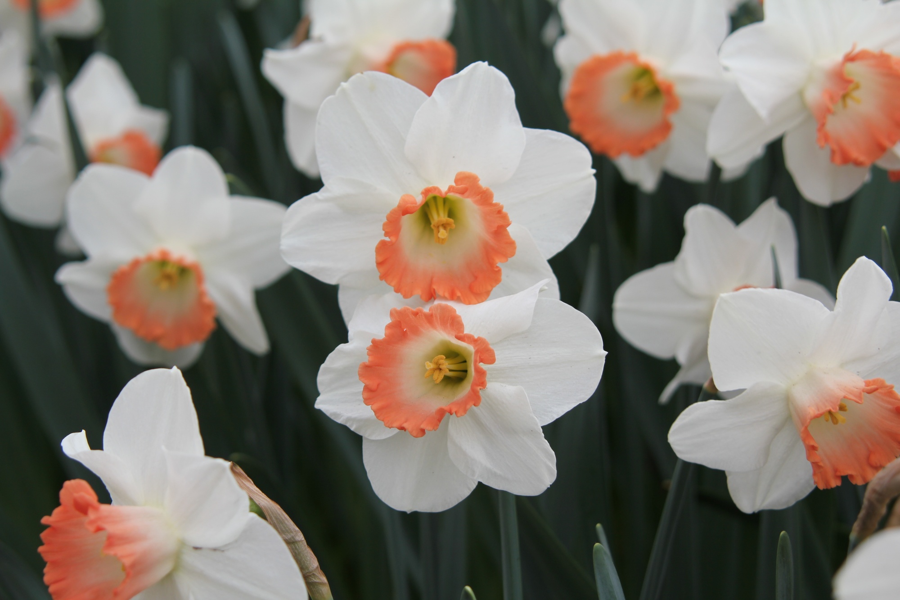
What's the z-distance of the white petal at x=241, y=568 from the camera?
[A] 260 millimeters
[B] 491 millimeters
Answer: A
